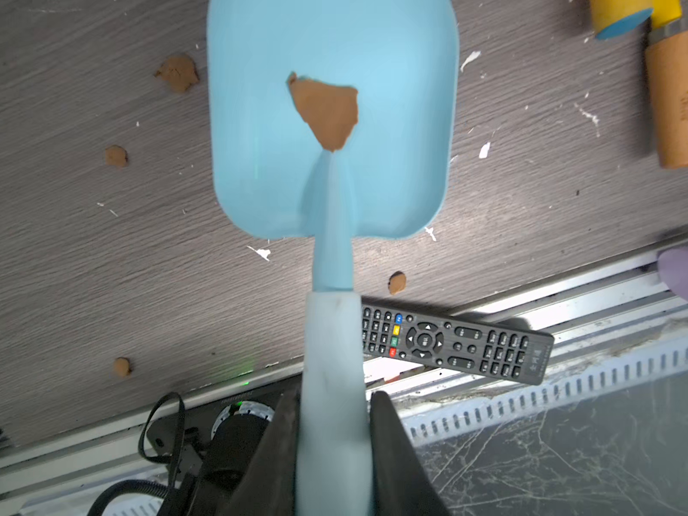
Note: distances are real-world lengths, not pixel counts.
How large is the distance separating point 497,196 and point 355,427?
0.696ft

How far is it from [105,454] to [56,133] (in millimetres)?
285

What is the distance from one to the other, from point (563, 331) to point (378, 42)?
0.28m

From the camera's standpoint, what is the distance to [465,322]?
0.25 meters

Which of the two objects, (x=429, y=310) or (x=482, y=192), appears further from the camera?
(x=429, y=310)

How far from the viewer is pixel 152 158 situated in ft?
0.68

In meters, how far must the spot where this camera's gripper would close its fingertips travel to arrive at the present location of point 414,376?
0.20

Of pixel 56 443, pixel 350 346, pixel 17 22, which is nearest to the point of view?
pixel 350 346

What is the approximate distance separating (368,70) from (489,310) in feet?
0.73

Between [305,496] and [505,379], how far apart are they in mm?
239

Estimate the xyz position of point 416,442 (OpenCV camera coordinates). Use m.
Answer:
(0.071, 0.172, 0.297)

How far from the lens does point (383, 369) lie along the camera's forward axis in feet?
0.89

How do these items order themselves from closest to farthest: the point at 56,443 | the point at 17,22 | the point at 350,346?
the point at 350,346, the point at 17,22, the point at 56,443

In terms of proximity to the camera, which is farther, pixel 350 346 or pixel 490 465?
pixel 490 465

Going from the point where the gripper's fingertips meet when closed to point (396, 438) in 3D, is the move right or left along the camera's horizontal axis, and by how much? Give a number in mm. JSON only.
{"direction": "right", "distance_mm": 18}

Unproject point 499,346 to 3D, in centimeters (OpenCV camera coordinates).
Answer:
(13.0, 6.9, 25.1)

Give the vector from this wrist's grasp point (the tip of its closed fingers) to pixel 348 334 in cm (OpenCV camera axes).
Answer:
(0.6, -2.6, -0.9)

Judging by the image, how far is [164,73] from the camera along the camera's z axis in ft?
0.62

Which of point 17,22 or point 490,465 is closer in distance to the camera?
point 17,22

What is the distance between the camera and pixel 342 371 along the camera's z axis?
0.09 meters

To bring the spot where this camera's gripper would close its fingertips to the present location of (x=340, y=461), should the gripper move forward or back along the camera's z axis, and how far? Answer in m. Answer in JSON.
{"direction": "back", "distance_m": 0.020}

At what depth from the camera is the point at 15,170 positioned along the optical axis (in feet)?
0.66

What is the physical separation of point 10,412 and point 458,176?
1.495ft

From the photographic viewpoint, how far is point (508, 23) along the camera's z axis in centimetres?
19.7

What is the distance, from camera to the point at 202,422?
27.0cm

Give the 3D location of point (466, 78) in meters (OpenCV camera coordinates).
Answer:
(0.086, -0.119, 0.206)

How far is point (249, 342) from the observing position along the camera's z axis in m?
0.26
